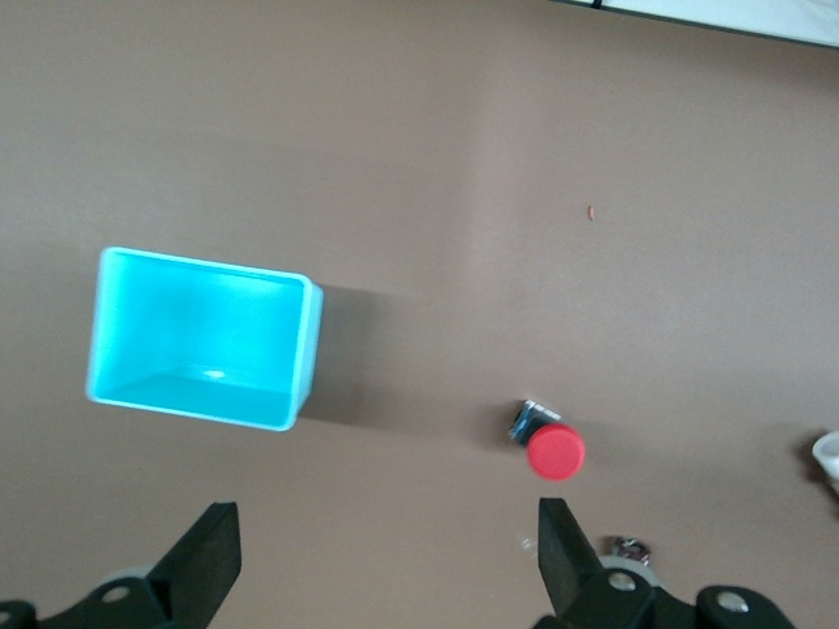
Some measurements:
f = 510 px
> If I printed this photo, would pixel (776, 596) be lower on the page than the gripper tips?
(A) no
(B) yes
B
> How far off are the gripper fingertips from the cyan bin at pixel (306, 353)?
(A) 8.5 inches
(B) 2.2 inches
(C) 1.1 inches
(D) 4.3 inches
A
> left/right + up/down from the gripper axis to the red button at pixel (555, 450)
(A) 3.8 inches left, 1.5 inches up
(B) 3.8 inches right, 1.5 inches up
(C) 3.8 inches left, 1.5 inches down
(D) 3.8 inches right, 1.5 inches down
D
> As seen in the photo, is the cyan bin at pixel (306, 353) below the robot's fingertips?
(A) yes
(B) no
B
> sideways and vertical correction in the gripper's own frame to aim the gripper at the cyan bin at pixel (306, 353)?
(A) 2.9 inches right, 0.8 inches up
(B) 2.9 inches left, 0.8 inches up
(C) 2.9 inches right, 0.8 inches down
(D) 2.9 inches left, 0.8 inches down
B
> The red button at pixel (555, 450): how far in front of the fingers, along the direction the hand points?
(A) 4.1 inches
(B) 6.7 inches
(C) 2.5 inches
B
